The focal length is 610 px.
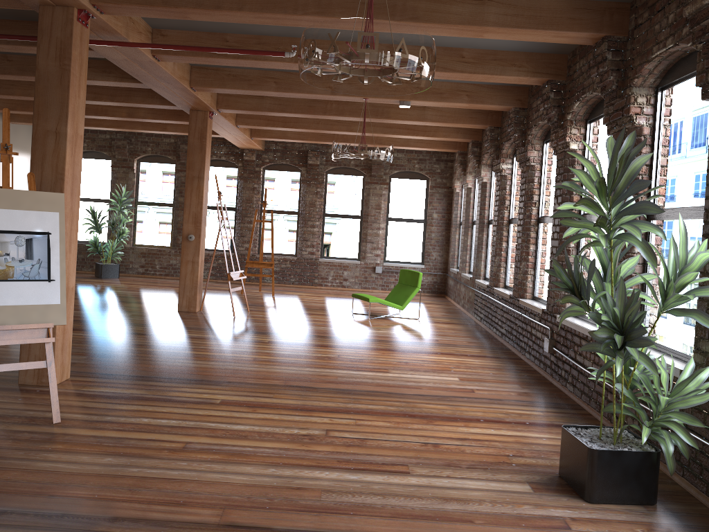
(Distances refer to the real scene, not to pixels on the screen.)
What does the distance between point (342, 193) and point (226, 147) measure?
2.87 m

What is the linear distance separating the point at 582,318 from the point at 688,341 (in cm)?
189

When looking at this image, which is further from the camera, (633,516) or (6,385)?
(6,385)

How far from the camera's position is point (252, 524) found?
2.95 meters

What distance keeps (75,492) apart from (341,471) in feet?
4.75

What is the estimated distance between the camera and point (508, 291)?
345 inches

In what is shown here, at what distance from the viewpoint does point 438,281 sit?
14206 mm

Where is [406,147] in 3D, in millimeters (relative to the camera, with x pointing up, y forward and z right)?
(1806, 12347, 1052)

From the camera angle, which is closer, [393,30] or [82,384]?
[393,30]

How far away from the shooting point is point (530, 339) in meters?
7.21

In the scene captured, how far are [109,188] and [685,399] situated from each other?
44.4ft

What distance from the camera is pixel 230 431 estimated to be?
422 centimetres

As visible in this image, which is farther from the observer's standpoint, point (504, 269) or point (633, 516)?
point (504, 269)

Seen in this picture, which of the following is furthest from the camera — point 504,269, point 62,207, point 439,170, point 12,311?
point 439,170

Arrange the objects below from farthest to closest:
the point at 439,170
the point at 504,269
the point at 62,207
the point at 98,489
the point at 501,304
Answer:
1. the point at 439,170
2. the point at 504,269
3. the point at 501,304
4. the point at 62,207
5. the point at 98,489

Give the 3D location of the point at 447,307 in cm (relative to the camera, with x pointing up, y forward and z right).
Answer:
(-138, 1203, 183)

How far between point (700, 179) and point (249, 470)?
349 centimetres

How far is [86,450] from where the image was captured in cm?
372

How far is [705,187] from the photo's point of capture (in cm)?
410

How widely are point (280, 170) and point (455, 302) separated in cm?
509

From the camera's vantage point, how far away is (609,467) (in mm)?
3411

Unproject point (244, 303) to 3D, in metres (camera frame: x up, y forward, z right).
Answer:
(-1.16, 10.74, -1.93)

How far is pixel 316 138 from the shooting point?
12263mm
